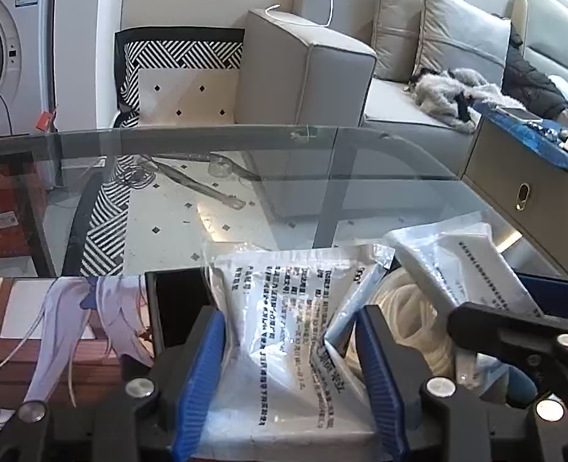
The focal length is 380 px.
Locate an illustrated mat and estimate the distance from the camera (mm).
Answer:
(6, 351), 182 mm

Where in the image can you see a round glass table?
(171, 153)

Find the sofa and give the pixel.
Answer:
(312,68)

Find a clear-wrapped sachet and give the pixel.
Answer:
(294, 351)

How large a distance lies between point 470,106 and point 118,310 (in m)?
1.169

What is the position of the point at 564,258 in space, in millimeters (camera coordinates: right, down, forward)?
(571, 62, 614)

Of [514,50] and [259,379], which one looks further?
[514,50]

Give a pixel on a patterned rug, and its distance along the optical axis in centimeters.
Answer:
(184, 97), 152.2 centimeters

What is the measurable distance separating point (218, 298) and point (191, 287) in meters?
0.045

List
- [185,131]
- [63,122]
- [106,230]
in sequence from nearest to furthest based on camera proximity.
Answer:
[106,230]
[185,131]
[63,122]

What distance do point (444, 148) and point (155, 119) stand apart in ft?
3.898

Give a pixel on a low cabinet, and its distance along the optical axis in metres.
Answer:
(540,191), 0.661 metres

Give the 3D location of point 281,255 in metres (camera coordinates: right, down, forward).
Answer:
(-0.001, 0.009, 0.144)

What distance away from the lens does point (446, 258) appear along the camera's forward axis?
0.164m

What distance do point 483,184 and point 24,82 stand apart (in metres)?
1.229

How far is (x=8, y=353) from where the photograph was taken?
182mm

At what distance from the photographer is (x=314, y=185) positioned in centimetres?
47.2

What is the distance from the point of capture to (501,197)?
2.519 ft

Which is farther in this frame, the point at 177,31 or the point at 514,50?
the point at 514,50

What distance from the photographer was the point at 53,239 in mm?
273

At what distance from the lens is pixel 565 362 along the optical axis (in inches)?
3.51

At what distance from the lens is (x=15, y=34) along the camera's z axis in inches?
27.75

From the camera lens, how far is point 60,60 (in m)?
0.828
